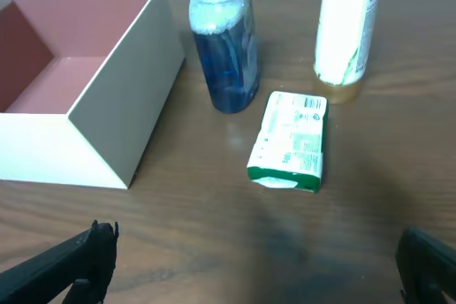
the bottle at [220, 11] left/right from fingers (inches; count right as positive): -1
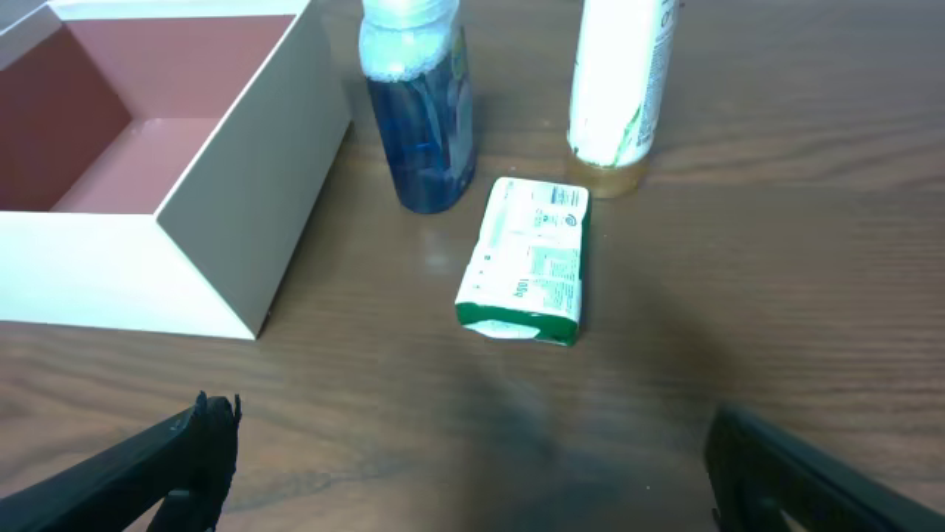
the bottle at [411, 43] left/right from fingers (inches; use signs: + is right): -1
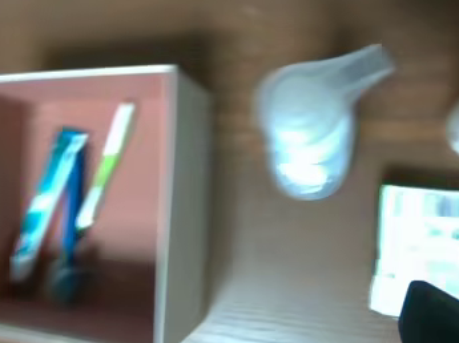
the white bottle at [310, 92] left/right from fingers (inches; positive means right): 2
